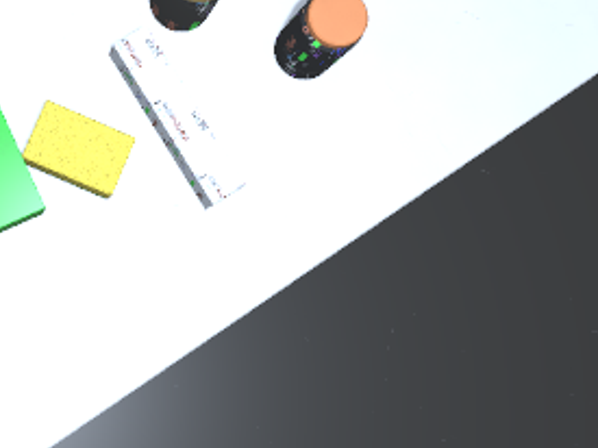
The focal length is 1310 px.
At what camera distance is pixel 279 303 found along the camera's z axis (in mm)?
2256

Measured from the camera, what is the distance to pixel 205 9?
50.63 inches

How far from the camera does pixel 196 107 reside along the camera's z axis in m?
1.309

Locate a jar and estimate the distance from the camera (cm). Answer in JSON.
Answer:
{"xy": [320, 33], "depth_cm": 124.5}

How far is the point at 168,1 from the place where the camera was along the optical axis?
1.278 m

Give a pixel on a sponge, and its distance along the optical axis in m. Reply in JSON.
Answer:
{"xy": [77, 148], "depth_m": 1.284}

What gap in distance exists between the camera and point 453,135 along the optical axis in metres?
1.421
